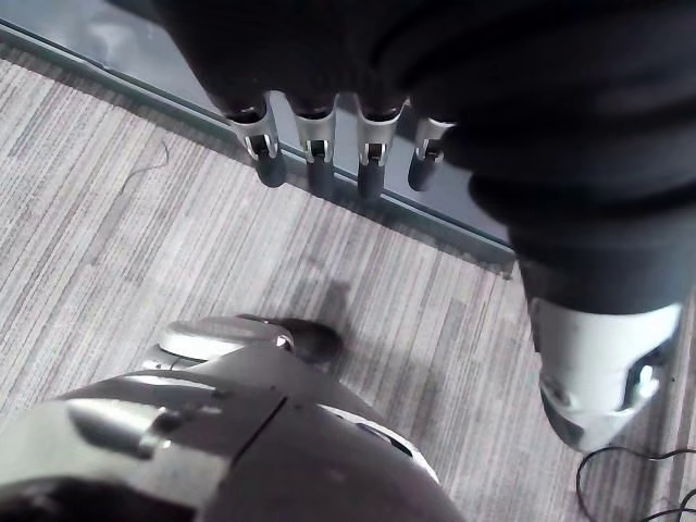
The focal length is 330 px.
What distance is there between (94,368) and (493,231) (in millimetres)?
631

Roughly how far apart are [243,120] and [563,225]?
9.8 centimetres

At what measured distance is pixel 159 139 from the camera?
572 mm

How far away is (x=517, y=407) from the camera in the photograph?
59.7 centimetres

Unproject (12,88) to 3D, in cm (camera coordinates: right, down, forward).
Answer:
(-57.8, -30.3, 54.1)

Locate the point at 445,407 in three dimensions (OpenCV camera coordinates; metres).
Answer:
(0.151, 0.238, 0.577)

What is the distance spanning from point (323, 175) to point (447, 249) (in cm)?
49.6

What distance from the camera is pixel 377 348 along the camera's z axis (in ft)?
1.89

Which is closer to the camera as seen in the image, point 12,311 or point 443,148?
point 443,148

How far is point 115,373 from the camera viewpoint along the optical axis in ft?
1.66

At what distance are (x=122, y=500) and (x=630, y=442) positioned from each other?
0.83m

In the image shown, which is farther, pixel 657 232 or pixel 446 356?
pixel 446 356

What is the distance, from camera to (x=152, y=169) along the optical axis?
0.56 meters

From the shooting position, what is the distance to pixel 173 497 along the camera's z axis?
80 millimetres

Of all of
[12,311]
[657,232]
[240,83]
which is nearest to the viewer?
[657,232]

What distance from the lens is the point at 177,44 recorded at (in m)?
0.08

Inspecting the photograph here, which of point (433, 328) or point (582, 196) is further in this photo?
point (433, 328)

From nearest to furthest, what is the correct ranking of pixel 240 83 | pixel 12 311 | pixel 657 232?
pixel 657 232 < pixel 240 83 < pixel 12 311

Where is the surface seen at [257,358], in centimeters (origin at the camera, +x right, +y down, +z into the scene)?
(-6.9, 6.0, 22.6)

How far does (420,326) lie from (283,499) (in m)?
0.53

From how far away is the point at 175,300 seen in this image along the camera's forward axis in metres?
0.54

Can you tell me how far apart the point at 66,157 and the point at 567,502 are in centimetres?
103.3

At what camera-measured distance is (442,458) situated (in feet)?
1.84
